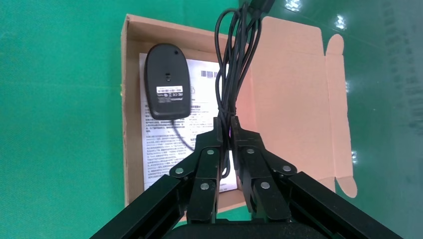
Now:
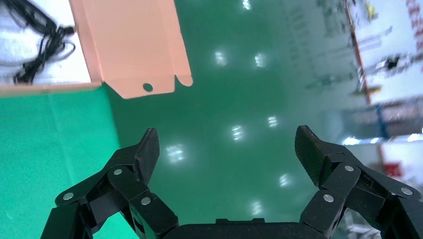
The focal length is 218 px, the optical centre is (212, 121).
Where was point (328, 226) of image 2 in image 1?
on the gripper
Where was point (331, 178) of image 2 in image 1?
on the gripper
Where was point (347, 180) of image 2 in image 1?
on the gripper
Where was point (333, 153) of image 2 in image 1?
on the gripper
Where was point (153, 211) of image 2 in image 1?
on the gripper
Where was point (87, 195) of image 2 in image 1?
on the gripper
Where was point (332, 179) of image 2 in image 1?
on the gripper
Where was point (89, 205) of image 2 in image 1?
on the gripper
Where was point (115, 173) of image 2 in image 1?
on the gripper
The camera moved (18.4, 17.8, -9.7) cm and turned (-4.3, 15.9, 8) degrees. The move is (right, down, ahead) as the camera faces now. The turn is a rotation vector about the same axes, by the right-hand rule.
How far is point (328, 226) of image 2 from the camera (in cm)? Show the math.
Same point in image 1: it moves with the camera, so can't triangulate
Estimated depth ≈ 6.8 cm
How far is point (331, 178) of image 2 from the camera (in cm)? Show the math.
Same point in image 1: it moves with the camera, so can't triangulate
Estimated depth ≈ 9.2 cm
